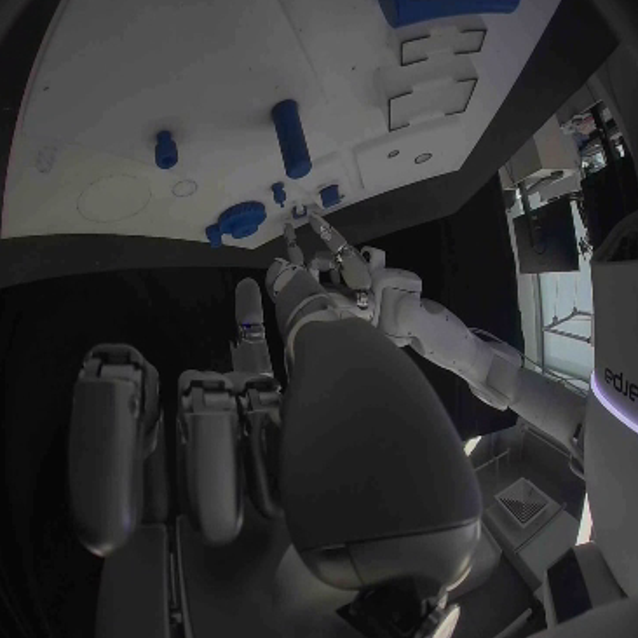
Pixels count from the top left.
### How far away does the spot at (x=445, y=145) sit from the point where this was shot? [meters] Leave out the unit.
0.228

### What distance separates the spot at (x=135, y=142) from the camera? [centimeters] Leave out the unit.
9.3

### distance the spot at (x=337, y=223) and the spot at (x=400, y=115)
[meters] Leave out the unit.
0.326

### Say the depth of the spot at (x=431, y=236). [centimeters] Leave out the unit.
115.0

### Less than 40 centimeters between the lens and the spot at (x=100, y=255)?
Yep.

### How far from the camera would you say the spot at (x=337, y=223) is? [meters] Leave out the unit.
0.470

